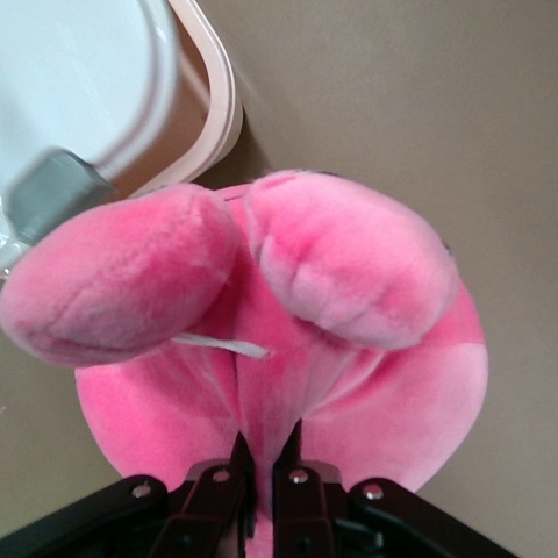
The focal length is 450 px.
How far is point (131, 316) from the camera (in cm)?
12.9
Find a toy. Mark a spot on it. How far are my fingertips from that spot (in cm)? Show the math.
Where the fingertips would meet: pixel (274, 444), depth ≈ 16.4 cm
Toy: pixel (286, 297), depth ≈ 14.4 cm
Ahead = object depth - fingertip depth = 14.4 - 16.4 = -2.0 cm
Right of the fingertips ≈ 0.5 cm
Down from the fingertips ≈ -5.5 cm
Distance = sqrt(ahead^2 + right^2 + down^2) = sqrt((-2.0)^2 + 0.5^2 + (-5.5)^2) = 5.9 cm
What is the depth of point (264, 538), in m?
0.133
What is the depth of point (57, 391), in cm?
50.3
